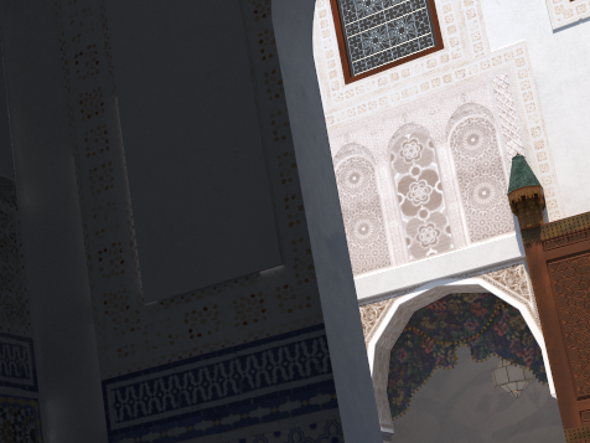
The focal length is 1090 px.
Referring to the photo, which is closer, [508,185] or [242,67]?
[242,67]

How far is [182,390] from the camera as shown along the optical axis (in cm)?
172

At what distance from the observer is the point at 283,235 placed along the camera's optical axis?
1.71 m

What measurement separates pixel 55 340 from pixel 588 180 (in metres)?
4.84

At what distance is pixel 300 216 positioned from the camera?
170cm

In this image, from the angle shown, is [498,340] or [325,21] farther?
[325,21]

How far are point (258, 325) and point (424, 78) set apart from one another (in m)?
5.27

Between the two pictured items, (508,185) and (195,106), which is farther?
(508,185)

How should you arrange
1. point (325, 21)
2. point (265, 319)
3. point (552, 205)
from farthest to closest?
point (325, 21), point (552, 205), point (265, 319)

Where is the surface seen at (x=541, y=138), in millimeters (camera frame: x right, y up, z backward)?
(1380, 455, -6411)

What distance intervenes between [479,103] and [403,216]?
2.56 feet

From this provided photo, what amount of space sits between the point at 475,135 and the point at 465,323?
1.10m

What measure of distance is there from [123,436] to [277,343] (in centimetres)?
31

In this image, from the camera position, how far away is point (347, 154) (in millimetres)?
6907

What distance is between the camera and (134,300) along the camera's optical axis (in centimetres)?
180

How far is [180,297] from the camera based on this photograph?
69.5 inches

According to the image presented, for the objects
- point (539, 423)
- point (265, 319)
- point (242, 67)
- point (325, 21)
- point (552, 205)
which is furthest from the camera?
point (539, 423)

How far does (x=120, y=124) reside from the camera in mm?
1885

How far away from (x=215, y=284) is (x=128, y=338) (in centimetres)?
18

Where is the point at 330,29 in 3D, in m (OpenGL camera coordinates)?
(0.21, 1.21, -7.16)

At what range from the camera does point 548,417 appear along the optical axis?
8305mm

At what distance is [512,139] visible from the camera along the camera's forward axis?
6.48 m

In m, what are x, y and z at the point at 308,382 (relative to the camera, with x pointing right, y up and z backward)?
(0.02, -0.24, -1.64)
